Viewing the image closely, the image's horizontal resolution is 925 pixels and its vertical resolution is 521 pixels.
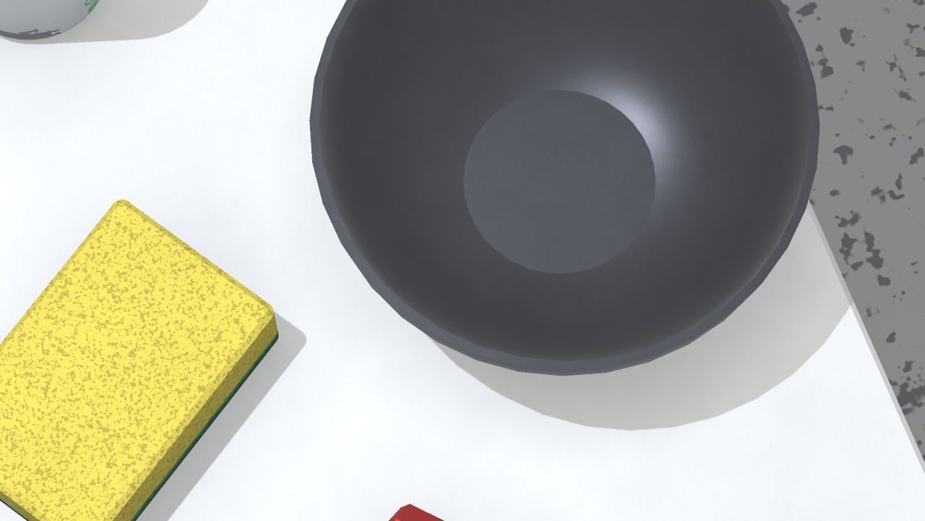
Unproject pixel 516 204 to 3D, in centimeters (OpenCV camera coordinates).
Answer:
(1.8, -1.8, 111.9)

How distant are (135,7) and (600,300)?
7.36 inches

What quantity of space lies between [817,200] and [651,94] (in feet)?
2.530

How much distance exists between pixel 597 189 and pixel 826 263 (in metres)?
0.079

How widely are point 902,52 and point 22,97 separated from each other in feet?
2.864

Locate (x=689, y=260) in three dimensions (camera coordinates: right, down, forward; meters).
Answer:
(0.074, 0.000, 1.105)

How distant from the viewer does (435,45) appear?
44.00 inches

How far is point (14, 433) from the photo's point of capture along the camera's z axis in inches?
42.10

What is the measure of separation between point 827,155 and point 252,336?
0.862 meters

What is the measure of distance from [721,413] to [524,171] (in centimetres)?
10.3

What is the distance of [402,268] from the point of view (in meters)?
1.091

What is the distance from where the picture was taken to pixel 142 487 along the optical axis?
107.1cm

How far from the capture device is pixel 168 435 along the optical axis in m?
1.069

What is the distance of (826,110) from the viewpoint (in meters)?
1.901

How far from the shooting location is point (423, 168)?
3.671 ft

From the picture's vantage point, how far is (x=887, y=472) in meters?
1.098

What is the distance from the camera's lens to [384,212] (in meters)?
1.101

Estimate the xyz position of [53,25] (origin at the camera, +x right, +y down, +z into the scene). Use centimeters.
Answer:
(-13.6, -7.8, 112.6)
